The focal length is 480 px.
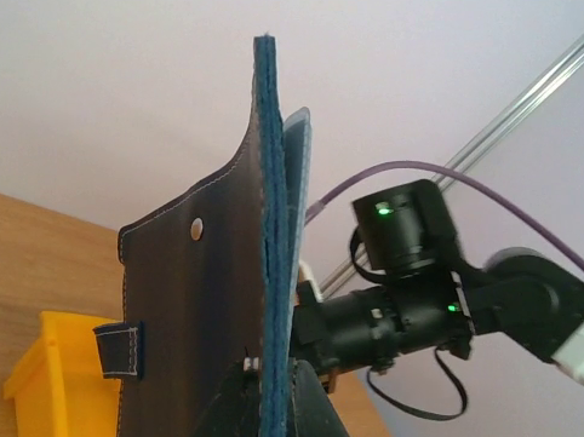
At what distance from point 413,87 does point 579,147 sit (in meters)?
0.312

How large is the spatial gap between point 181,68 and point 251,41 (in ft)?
0.310

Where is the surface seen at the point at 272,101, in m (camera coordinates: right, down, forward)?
(-0.003, -0.018, 0.074)

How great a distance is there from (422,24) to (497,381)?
0.577 metres

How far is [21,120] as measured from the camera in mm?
527

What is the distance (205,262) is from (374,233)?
24.1cm

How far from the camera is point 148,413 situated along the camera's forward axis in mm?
166

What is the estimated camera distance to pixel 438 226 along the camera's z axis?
13.82 inches

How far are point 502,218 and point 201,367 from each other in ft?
2.779

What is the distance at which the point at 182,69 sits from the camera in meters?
0.575

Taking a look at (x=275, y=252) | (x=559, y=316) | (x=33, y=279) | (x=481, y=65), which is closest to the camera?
(x=275, y=252)

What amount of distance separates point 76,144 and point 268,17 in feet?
0.936

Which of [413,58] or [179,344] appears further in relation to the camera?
[413,58]

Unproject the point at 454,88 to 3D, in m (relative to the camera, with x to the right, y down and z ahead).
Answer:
(0.275, -0.220, 0.817)

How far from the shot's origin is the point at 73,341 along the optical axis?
41.7 cm

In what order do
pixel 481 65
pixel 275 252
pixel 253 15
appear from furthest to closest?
1. pixel 481 65
2. pixel 253 15
3. pixel 275 252

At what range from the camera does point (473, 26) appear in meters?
0.738

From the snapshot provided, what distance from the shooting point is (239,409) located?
2.82 inches

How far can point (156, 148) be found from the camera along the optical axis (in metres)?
0.633

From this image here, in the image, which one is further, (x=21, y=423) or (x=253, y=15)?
(x=253, y=15)

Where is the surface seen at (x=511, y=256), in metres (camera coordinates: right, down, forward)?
(0.151, 0.026, 0.333)

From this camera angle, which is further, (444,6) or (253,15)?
(444,6)

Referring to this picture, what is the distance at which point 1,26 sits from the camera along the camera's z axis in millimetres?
457
